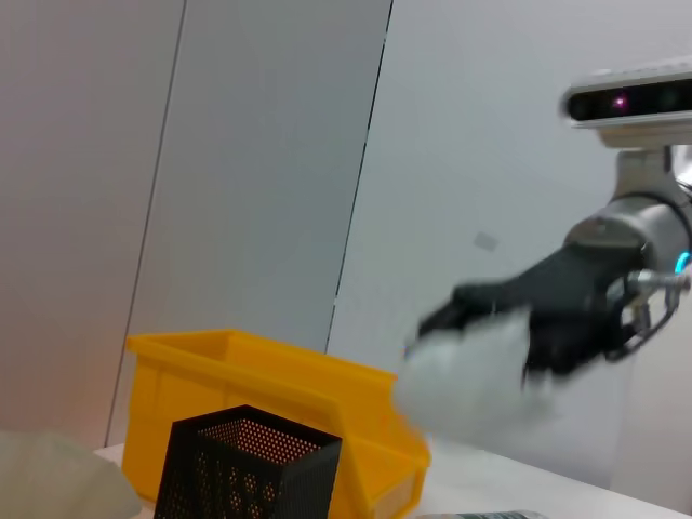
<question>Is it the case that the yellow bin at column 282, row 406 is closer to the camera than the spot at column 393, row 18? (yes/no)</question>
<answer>Yes</answer>
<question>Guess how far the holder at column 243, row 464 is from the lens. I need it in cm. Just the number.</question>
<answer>32.6</answer>
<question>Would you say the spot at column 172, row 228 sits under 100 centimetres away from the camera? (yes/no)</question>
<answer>Yes</answer>
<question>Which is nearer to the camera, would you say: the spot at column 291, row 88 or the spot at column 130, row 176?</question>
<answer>spot at column 130, row 176</answer>
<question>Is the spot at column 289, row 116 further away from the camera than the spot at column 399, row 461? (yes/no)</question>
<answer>Yes</answer>
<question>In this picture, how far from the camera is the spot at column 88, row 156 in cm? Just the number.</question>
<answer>52.1</answer>
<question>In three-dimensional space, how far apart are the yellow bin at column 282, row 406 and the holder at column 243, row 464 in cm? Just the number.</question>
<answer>12.3</answer>
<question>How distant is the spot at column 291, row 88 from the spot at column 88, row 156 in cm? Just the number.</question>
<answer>30.5</answer>
